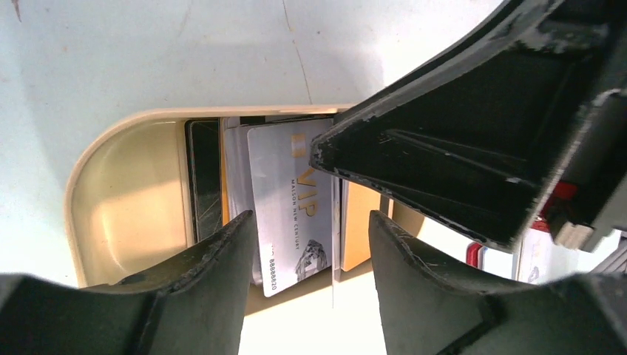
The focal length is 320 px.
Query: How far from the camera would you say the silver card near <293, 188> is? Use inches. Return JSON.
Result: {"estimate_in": 6}
